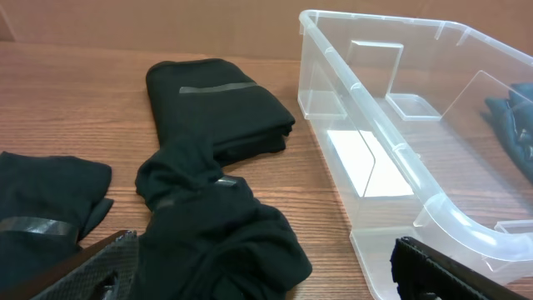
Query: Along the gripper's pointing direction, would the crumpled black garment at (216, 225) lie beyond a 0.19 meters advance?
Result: No.
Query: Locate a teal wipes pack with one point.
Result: I can't find the teal wipes pack in this picture.
